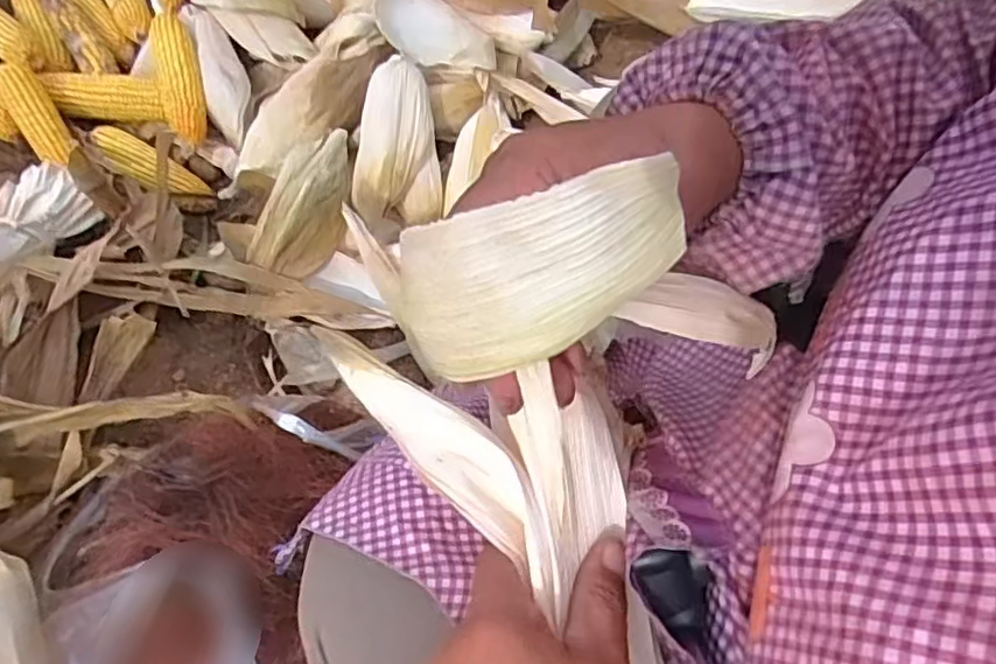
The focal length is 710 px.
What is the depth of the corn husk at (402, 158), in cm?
89.1
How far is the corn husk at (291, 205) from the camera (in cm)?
85.7
